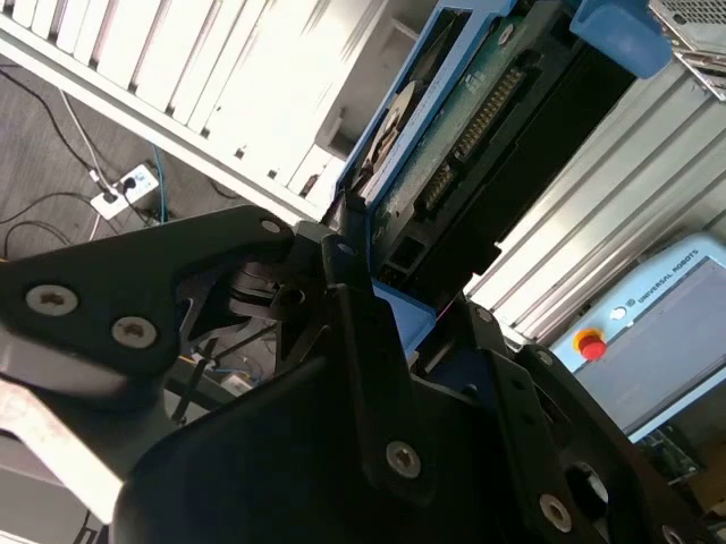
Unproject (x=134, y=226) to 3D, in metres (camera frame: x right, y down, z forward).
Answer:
(-0.726, -0.141, 1.436)

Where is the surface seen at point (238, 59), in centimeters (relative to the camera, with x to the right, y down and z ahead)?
(-11.8, -20.4, 43.3)

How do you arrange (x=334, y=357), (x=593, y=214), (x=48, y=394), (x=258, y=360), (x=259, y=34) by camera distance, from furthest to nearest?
(x=258, y=360)
(x=593, y=214)
(x=259, y=34)
(x=334, y=357)
(x=48, y=394)

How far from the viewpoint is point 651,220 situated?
1.661ft

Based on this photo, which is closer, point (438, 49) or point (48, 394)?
point (48, 394)

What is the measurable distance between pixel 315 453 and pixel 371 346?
0.023 metres

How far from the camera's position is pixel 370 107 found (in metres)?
0.441

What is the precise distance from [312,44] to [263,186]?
0.155 m

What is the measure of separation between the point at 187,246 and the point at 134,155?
4.772ft

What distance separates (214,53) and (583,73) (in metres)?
0.414

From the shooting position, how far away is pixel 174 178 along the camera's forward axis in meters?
1.380

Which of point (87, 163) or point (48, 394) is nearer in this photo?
point (48, 394)

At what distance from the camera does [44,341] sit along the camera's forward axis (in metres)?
0.060

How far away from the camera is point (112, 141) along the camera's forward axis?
52.23 inches

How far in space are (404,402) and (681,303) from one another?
0.582 m

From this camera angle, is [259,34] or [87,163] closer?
[259,34]

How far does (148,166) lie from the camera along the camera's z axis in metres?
1.358

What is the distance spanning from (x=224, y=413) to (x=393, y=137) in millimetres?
132

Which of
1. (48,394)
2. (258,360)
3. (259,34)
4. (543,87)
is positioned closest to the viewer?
(48,394)

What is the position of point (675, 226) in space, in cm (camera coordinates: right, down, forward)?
(36.0, -5.0, 50.9)

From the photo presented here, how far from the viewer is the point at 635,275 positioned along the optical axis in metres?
0.507

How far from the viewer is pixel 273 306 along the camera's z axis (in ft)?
0.358

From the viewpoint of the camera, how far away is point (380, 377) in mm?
77
